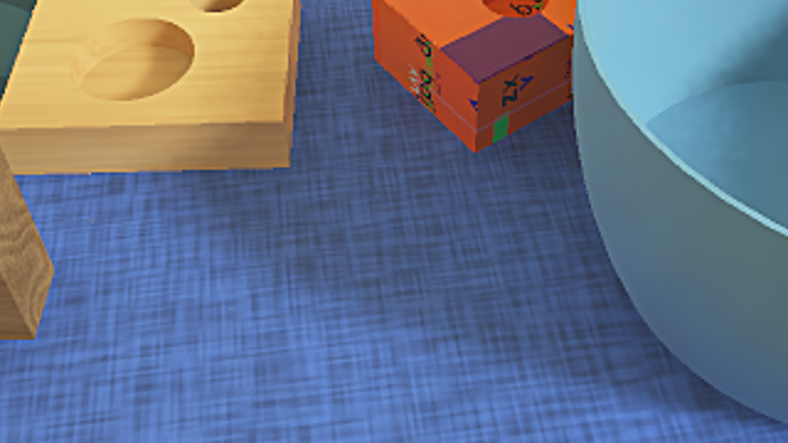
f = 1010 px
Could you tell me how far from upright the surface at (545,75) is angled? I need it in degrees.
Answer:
0
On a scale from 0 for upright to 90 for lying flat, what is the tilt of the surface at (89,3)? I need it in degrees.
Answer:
90
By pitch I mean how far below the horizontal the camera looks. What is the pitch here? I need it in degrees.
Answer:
51
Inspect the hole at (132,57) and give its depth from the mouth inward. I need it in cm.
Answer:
1.3
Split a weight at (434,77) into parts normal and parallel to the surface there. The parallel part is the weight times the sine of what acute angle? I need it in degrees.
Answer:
90
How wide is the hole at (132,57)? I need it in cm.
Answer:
4.2
